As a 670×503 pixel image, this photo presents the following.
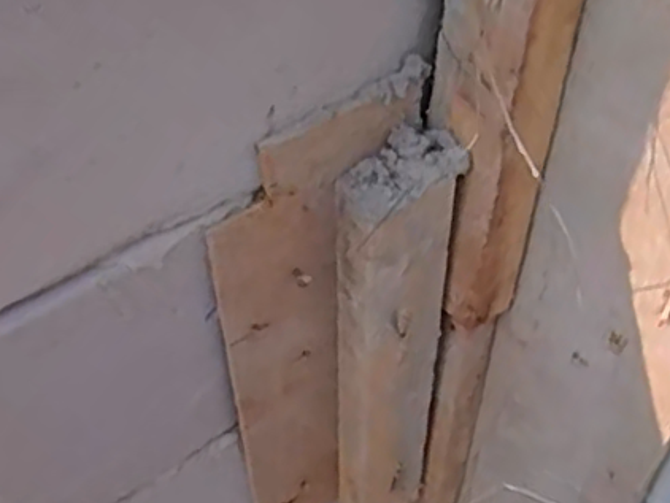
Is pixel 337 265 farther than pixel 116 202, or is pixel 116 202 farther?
pixel 337 265

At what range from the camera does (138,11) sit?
359mm

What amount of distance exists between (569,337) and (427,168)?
0.490 feet

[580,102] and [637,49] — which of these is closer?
[637,49]

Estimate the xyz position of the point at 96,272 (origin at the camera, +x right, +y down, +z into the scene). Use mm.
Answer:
(-113, 10, 430)

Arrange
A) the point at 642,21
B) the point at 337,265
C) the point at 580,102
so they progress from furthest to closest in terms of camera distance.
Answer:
the point at 337,265, the point at 580,102, the point at 642,21

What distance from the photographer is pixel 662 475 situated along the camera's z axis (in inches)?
21.84

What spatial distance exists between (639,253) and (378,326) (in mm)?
150

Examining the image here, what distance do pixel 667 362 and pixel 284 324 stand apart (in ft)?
0.702

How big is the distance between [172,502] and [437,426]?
0.193m

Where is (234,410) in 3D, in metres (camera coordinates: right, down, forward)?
(-0.064, 0.101, 0.575)

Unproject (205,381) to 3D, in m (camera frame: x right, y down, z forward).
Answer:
(-0.076, 0.077, 0.535)

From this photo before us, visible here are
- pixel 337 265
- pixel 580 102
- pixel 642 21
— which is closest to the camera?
pixel 642 21

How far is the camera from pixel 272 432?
61.4cm

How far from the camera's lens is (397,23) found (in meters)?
0.445

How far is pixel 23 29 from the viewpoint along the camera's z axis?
33.1cm

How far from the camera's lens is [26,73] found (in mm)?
344

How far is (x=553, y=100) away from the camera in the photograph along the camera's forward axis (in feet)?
1.494

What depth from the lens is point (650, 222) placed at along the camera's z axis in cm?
45.1

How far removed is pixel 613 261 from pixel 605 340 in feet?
0.181

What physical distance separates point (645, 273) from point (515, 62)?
0.135m

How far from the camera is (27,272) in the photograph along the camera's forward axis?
0.409 meters
